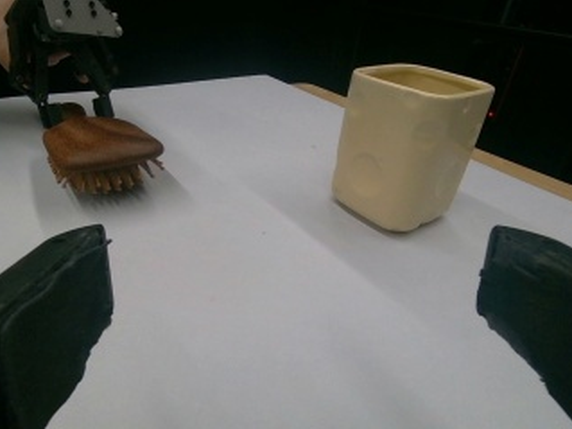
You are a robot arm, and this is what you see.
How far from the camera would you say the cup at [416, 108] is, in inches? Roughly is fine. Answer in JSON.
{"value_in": 10}
